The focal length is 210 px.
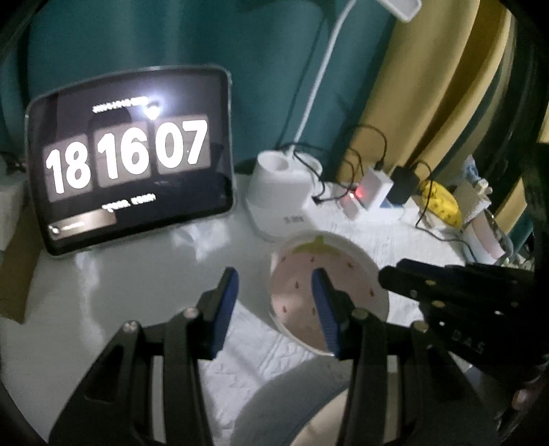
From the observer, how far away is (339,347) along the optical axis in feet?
0.221

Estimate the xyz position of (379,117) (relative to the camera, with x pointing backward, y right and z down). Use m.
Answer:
(-0.278, 0.172, -0.169)

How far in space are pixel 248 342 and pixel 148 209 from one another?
16.6 cm

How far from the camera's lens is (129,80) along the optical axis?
0.139m

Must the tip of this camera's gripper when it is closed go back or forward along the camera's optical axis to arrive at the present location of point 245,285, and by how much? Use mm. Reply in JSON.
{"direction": "forward", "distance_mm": 76}

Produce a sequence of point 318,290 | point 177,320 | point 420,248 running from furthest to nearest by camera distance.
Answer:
1. point 420,248
2. point 318,290
3. point 177,320

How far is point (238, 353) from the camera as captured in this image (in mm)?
158

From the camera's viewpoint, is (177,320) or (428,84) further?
(428,84)

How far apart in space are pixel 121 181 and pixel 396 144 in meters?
0.397

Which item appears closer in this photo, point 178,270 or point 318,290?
point 318,290

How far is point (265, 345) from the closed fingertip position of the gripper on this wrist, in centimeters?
8.8

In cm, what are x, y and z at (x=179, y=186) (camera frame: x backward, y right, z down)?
(-20.8, -9.9, -3.8)

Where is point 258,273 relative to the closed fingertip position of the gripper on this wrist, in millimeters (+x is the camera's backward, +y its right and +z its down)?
(-90, -15, 20)

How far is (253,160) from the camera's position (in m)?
0.286

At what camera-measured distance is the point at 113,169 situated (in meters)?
0.162

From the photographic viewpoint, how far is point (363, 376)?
45 millimetres

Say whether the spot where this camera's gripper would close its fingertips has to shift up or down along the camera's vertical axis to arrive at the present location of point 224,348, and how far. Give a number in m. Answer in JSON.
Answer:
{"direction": "down", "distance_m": 0.076}

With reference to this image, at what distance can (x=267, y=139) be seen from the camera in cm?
26.4

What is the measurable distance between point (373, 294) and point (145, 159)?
0.866ft

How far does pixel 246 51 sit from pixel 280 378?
0.332 m

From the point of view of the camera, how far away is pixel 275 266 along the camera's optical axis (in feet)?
0.571

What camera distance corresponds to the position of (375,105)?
0.883 ft

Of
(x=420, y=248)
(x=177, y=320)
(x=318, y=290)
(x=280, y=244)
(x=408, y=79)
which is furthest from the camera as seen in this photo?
(x=420, y=248)

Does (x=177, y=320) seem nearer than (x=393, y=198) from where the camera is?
Yes

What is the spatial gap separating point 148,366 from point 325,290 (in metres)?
0.088

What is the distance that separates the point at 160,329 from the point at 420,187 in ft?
1.736

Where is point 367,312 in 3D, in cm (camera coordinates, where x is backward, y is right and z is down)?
(-7.7, 4.0, 3.8)
